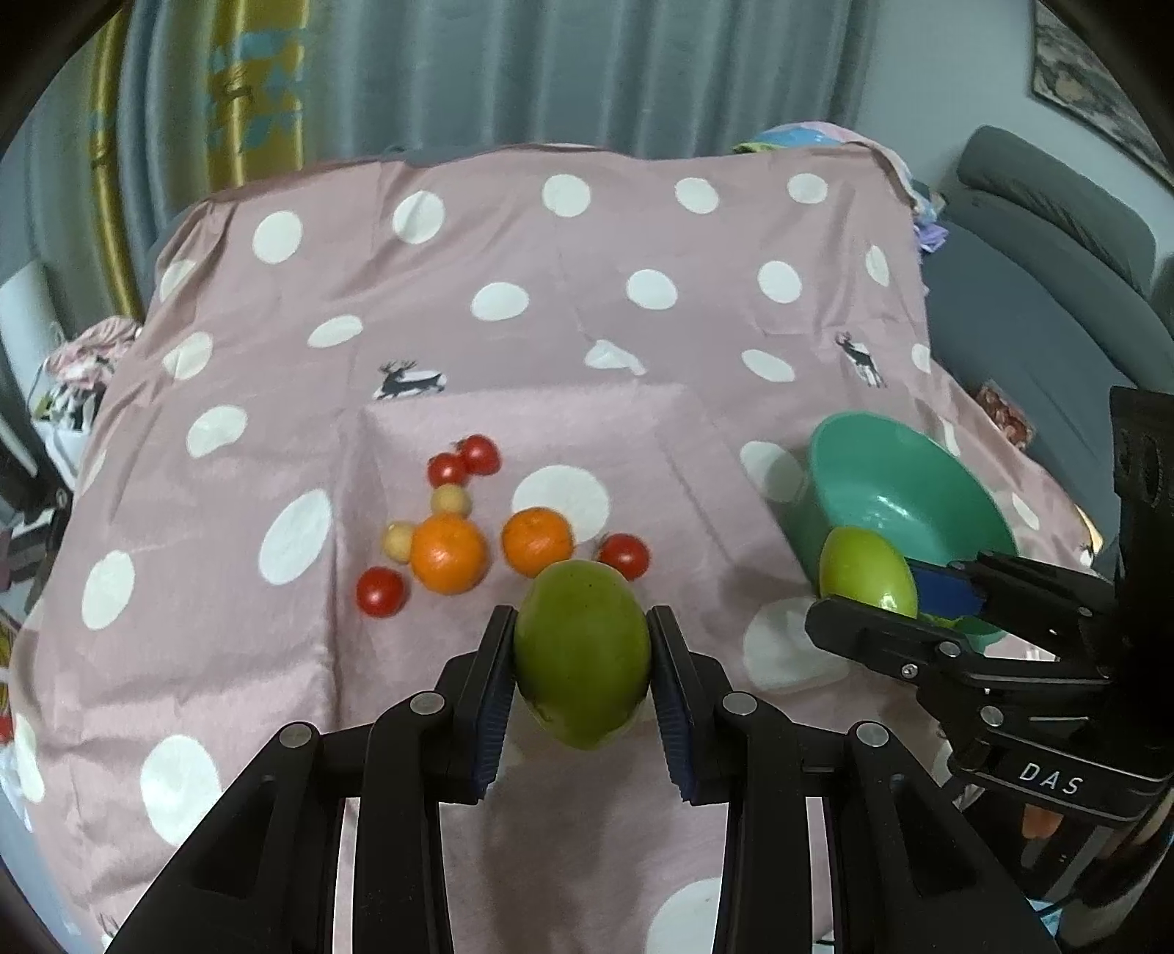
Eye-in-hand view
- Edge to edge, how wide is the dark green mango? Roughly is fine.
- Close to 3 centimetres.
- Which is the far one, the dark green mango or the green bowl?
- The green bowl lies farther out.
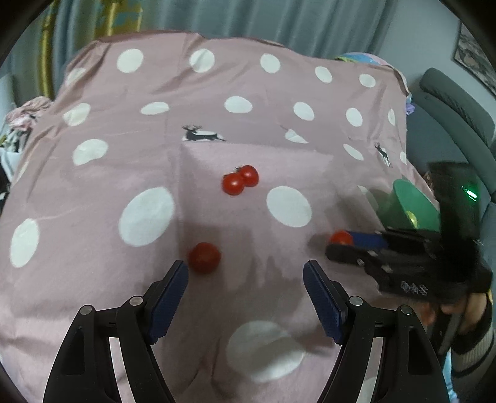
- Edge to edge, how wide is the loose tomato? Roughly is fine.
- Close to 3 centimetres.
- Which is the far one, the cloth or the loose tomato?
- The cloth lies farther out.
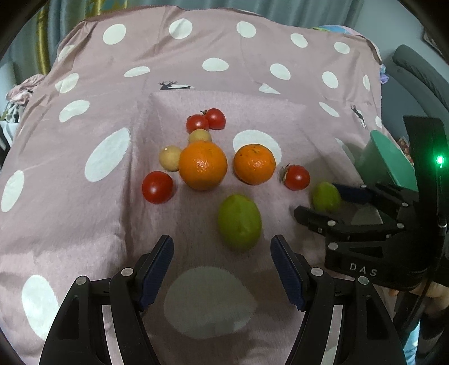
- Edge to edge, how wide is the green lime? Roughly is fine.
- Close to 3 centimetres.
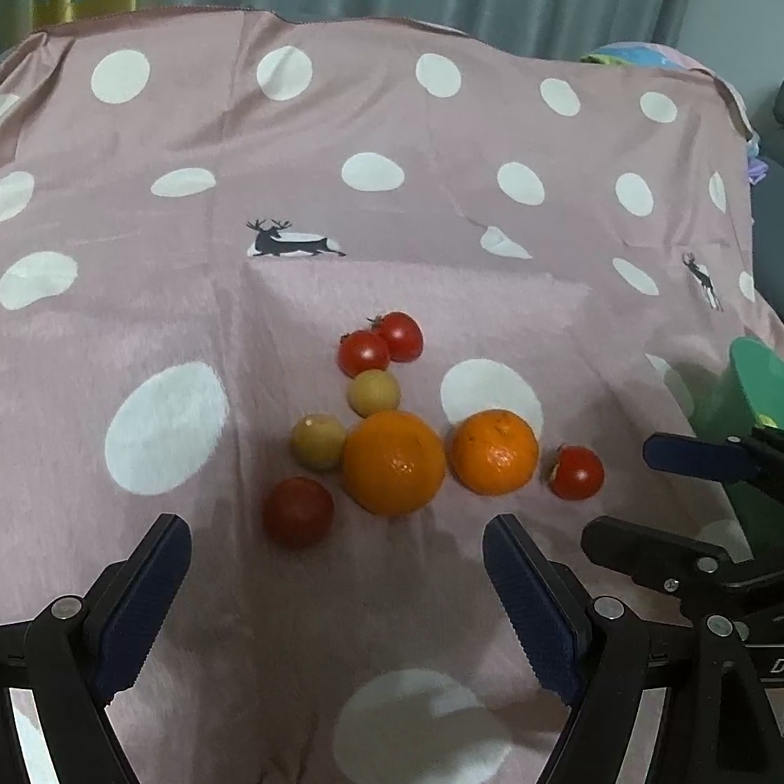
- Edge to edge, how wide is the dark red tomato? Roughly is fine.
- Close to 3 centimetres.
